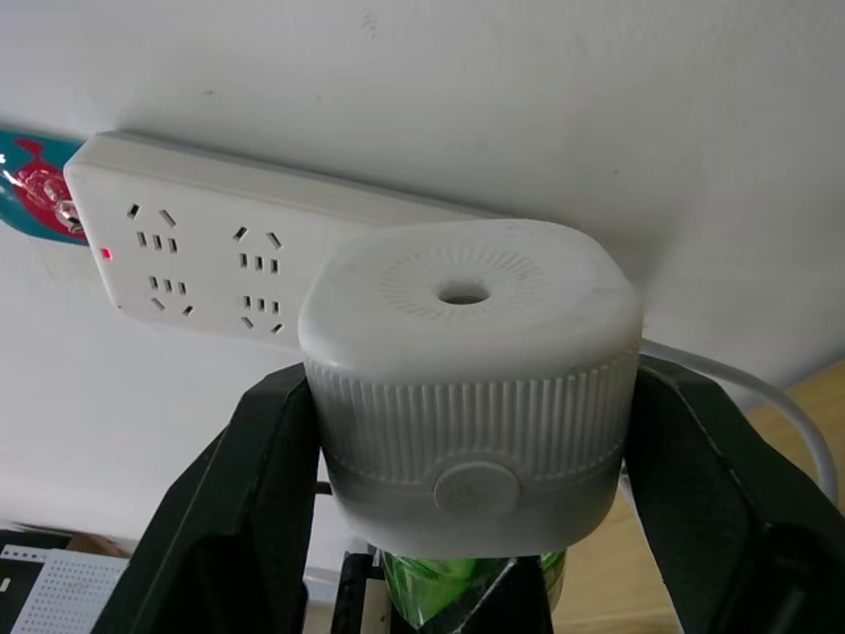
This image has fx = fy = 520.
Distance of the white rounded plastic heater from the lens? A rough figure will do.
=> around 7 cm
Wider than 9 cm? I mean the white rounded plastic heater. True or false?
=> false
